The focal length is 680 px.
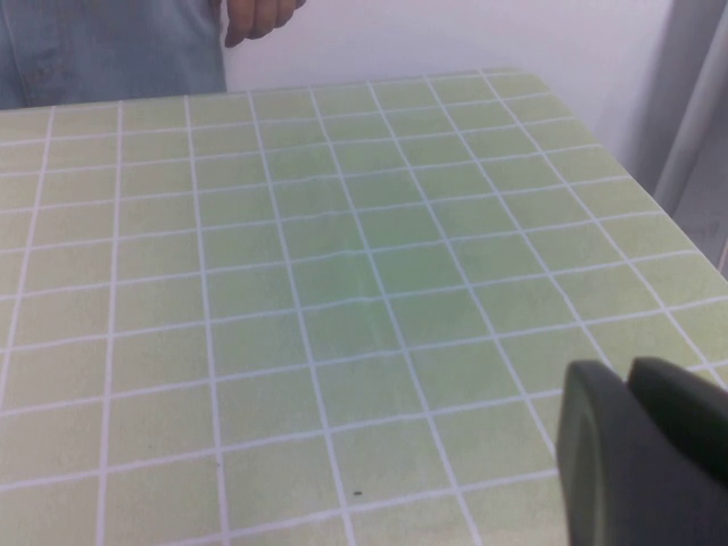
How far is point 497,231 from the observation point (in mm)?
474

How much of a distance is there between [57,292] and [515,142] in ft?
1.212

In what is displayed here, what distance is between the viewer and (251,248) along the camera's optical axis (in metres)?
0.455

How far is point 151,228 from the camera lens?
47.0cm

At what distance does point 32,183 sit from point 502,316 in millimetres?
352

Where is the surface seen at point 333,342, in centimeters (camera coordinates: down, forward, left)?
(3.6, 39.1, 1.2)

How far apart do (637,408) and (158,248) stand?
0.401 m

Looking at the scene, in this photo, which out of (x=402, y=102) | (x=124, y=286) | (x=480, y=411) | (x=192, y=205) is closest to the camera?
(x=480, y=411)

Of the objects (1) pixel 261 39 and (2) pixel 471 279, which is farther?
(1) pixel 261 39

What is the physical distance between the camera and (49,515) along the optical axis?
0.313 meters

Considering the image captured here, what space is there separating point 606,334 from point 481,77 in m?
0.347

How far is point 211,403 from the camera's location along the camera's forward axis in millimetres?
358

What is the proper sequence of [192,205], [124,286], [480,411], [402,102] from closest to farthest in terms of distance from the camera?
[480,411], [124,286], [192,205], [402,102]

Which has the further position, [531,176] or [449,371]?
[531,176]

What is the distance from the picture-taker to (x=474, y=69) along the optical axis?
68.4cm

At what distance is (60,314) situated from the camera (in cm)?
40.6

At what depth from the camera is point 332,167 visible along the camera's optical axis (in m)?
0.534

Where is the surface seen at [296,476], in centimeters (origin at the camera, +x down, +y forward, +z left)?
(9.3, 32.6, 2.8)

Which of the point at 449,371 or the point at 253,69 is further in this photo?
the point at 253,69

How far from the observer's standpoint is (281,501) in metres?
0.317

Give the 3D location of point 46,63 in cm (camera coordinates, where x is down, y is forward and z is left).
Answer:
(-20.6, 65.3, 29.1)

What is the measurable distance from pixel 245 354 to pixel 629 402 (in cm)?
30.7

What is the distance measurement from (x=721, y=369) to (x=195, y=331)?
0.296 metres
